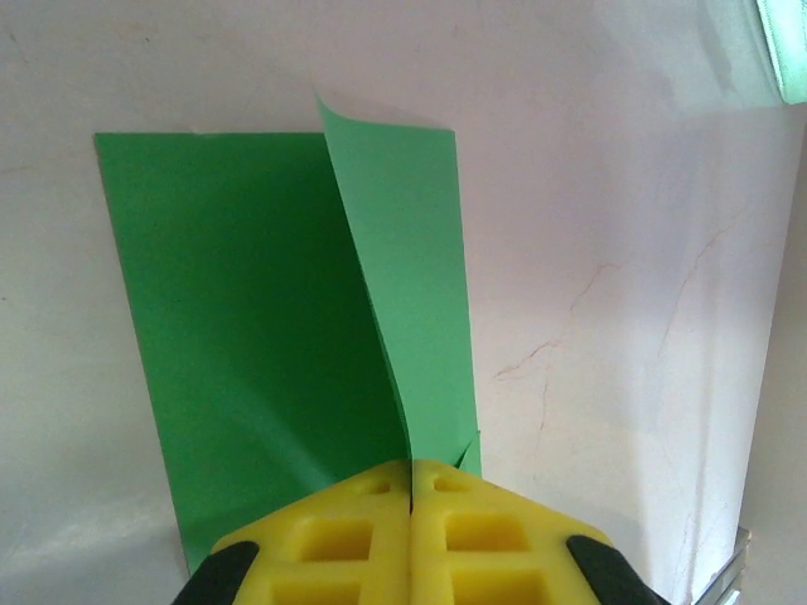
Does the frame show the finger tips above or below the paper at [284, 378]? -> below
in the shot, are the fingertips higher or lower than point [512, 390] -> lower
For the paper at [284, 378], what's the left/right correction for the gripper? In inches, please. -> left: 1.2 inches
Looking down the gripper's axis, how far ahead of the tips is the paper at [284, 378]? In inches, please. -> 1.2 inches
